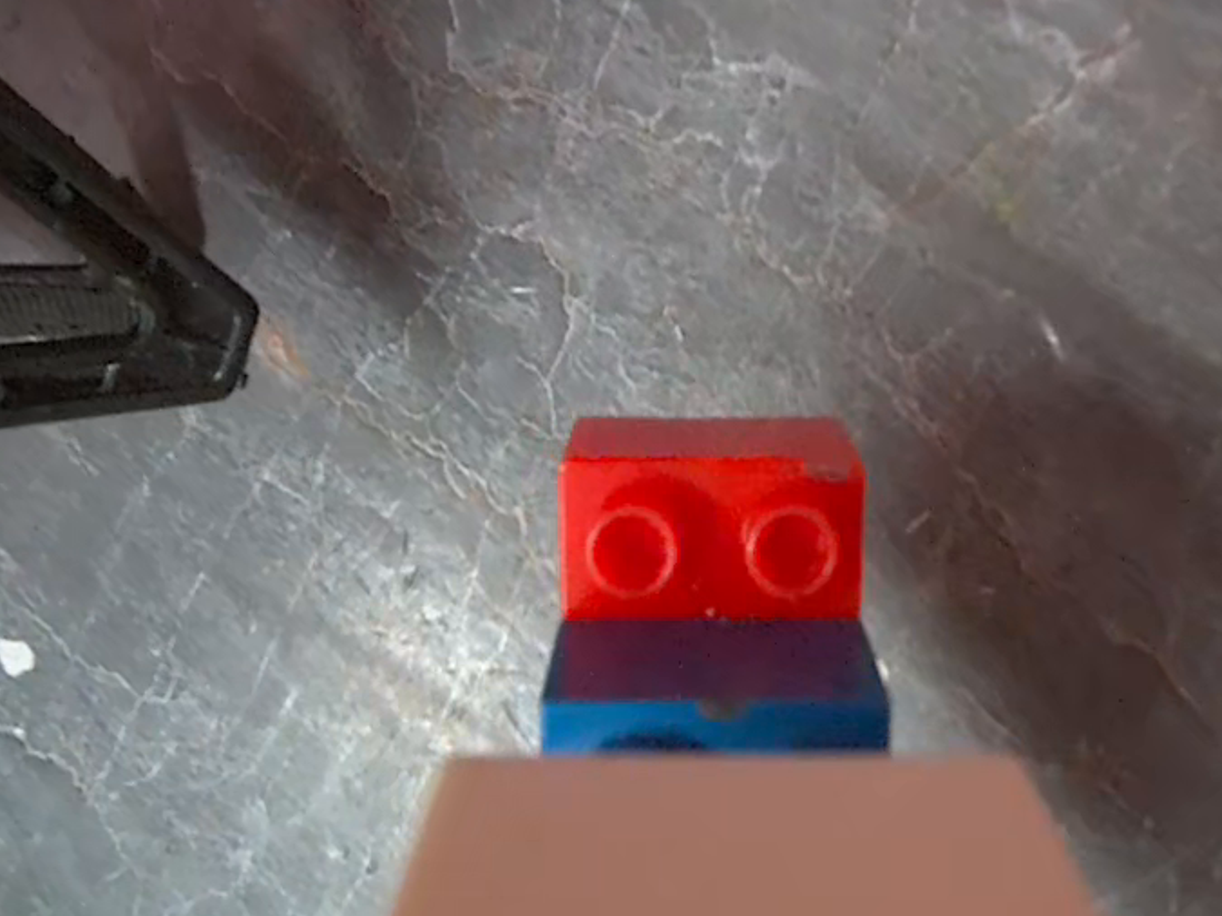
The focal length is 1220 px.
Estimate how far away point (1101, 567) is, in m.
0.17
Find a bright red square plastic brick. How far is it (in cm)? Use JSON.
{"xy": [710, 513], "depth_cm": 12.7}
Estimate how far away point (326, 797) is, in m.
0.21
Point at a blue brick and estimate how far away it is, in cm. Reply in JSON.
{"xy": [650, 685], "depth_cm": 11.3}
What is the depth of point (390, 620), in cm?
20.6
